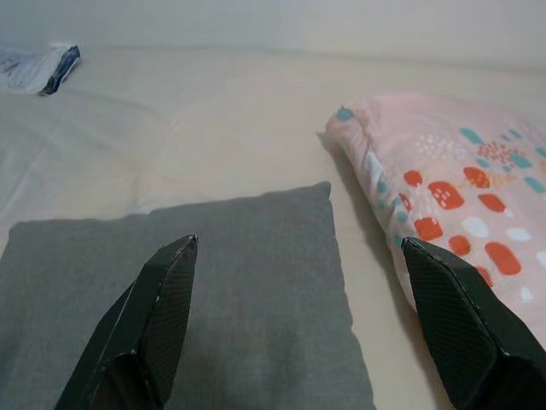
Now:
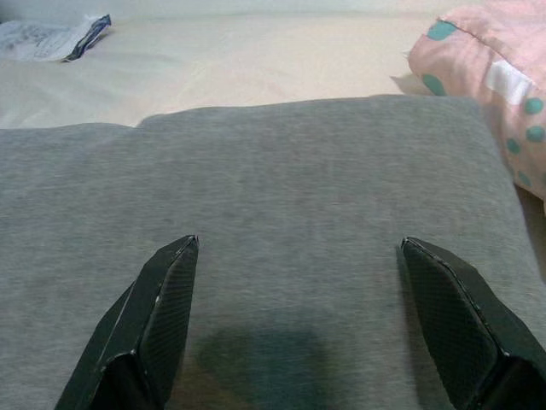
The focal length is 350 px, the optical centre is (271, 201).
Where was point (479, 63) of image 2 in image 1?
[361, 148]
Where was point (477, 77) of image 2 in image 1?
[360, 158]
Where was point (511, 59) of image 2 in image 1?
[376, 152]
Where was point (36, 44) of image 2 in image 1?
[8, 73]
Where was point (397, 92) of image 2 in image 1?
[319, 146]
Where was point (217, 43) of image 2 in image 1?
[182, 87]
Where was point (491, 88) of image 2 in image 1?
[366, 168]
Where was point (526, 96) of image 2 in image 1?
[380, 179]
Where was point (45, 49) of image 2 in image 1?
[19, 80]
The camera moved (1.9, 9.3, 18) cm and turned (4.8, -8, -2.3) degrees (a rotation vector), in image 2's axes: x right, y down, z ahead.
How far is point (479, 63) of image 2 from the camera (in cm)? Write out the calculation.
Match in image 1: (361, 148)
Lens distortion: small
With the camera's turn undone = (361, 148) rotated by (-4.8, 8, 2.3) degrees = (416, 181)
Parallax in y = 181 - 63 = 118 px
Pixels from centre = 181 - 201 = -20 px
Depth = (focal length * move down - pixels from centre * move ahead) / parallax = (350 * 9.3 - (-20) * 18) / 118 = (3255 - (-360)) / 118 = 3615 / 118 = 30.6 cm
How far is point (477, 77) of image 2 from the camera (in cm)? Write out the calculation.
Match in image 1: (360, 158)
Lens distortion: small
With the camera's turn undone = (360, 158) rotated by (-4.8, 8, 2.3) degrees = (415, 191)
Parallax in y = 191 - 77 = 114 px
Pixels from centre = 191 - 201 = -10 px
Depth = (focal length * move down - pixels from centre * move ahead) / parallax = (350 * 9.3 - (-10) * 18) / 114 = (3255 - (-180)) / 114 = 3435 / 114 = 30.1 cm
